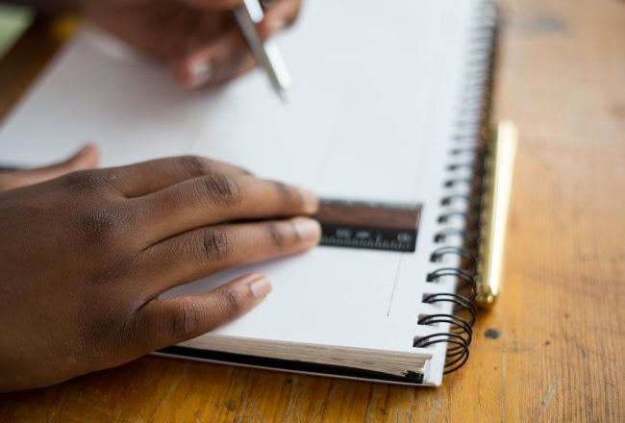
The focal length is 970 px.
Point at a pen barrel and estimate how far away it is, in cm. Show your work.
Location: (496, 213)
Opposite edges: (485, 308), (506, 121)
Span in the image = sqrt((506 - 485)^2 + (308 - 121)^2) = 188 px
True span ≈ 9.5 cm
Distance from the camera = focal length * true span / span in the image = 970 * 9.5 / 188 = 49.0 cm
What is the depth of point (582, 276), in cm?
47.5
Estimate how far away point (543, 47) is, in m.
0.611
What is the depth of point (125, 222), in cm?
44.2
